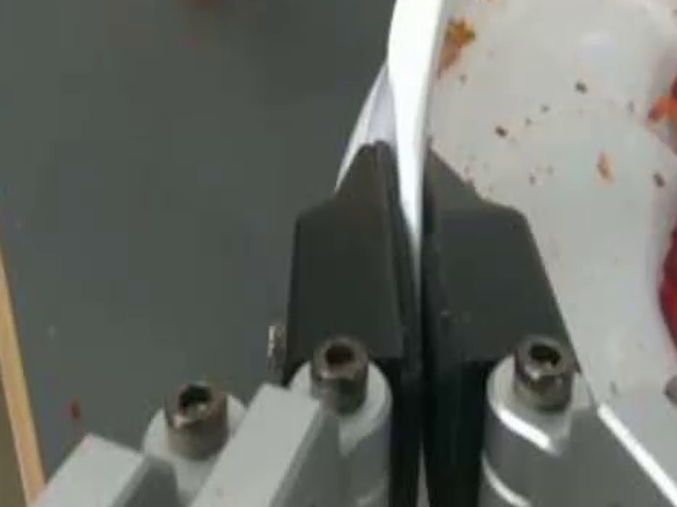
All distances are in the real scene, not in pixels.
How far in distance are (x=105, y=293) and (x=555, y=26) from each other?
41.1 centimetres

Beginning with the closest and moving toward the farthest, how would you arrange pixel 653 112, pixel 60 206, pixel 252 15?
pixel 653 112
pixel 60 206
pixel 252 15

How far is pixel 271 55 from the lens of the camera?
60.7 centimetres

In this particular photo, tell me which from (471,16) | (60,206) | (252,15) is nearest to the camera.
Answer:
(471,16)

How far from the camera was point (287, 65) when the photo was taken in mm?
609

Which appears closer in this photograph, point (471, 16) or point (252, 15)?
point (471, 16)

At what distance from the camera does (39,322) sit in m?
0.513

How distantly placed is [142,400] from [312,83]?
245 mm

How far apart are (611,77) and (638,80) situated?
0.034ft

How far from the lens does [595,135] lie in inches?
8.15

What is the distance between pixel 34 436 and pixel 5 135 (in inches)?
6.90

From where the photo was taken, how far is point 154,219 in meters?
0.549

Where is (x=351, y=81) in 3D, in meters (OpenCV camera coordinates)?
(0.011, -0.116, 0.620)

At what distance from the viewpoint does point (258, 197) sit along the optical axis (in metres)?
0.574

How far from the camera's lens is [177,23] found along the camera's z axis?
59.1cm

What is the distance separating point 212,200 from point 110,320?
105 millimetres

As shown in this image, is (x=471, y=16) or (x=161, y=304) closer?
(x=471, y=16)

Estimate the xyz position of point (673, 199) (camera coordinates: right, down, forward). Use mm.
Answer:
(103, -13, 216)

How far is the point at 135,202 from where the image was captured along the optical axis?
21.58 inches

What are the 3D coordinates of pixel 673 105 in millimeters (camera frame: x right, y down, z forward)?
(104, -35, 216)

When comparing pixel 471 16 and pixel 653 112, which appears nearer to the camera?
pixel 471 16

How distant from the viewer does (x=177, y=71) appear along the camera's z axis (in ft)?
1.906

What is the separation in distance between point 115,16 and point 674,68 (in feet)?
1.567
